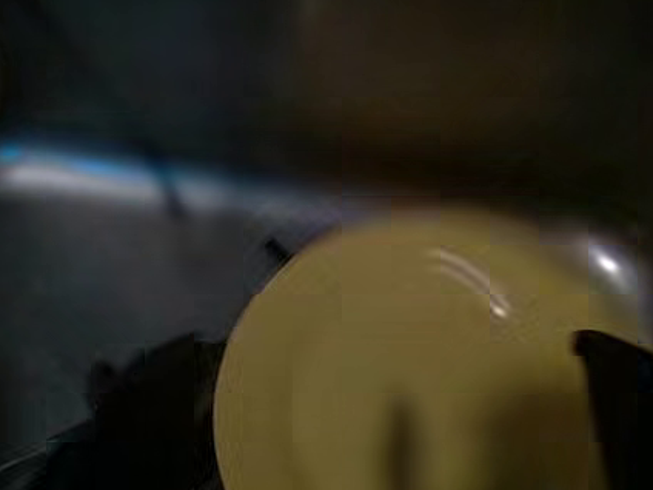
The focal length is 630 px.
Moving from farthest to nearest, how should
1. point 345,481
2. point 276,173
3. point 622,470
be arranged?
point 276,173 > point 345,481 > point 622,470

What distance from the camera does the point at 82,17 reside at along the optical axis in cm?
27.4

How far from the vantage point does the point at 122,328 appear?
32.5 centimetres

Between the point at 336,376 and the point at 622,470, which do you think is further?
the point at 336,376

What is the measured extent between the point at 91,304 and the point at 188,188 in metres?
0.081

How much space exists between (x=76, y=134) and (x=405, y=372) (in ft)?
0.694

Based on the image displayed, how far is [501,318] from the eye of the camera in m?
0.320

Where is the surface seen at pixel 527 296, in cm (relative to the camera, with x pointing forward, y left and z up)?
(32.5, -10.6, -2.7)

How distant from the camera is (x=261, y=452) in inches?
10.61

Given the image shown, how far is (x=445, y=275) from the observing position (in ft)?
1.074

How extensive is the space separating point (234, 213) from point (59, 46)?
11.9 centimetres

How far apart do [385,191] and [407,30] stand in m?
0.090

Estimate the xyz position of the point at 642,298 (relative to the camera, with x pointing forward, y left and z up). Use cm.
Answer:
(32.6, -16.8, -2.8)

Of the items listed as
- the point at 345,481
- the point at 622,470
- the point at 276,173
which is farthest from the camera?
the point at 276,173

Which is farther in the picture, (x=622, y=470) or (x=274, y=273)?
(x=274, y=273)

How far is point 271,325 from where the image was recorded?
30.6 cm

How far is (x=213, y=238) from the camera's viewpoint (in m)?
0.352

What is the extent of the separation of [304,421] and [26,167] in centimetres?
20.8

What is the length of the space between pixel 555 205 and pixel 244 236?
0.171 metres

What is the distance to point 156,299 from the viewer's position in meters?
0.337

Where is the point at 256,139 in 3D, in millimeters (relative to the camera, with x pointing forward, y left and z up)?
(323, 36, 55)

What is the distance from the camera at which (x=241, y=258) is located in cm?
35.0

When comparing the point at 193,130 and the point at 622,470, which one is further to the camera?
the point at 193,130
